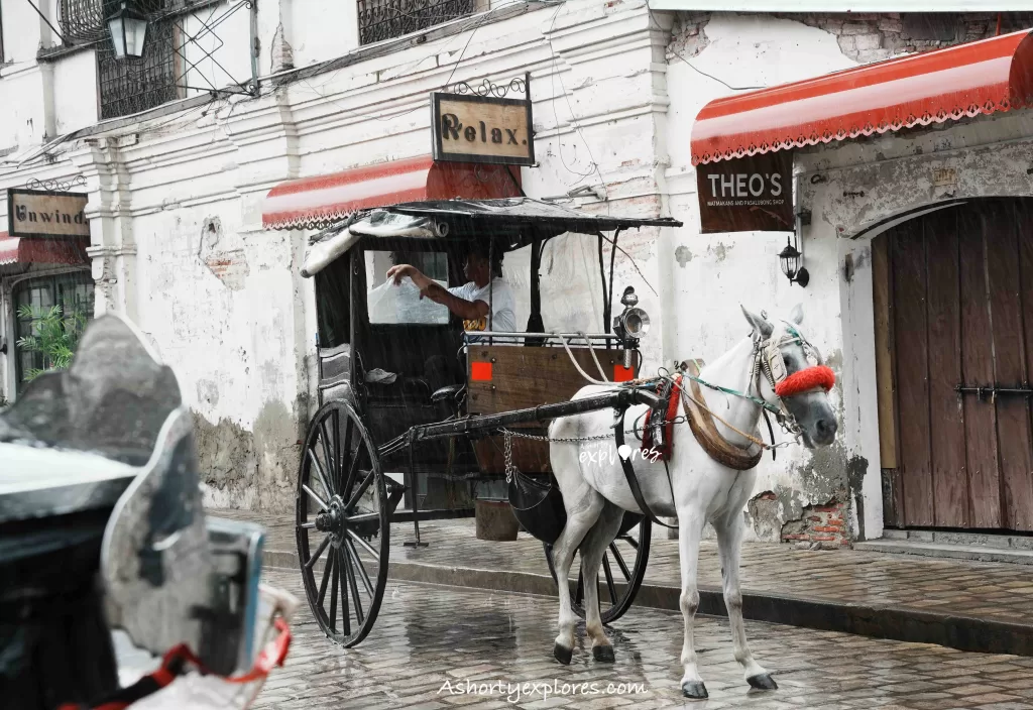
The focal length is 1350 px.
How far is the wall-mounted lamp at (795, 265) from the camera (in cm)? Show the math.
Edge pixels: (787, 237), (806, 286)
Actual size ≈ 37.7 cm
Apparent size = sqrt((806 - 787)^2 + (286 - 237)^2) = 53 px
Distance from the camera = focal length * actual size / apparent size = 1350 * 37.7 / 53 = 960.3 cm
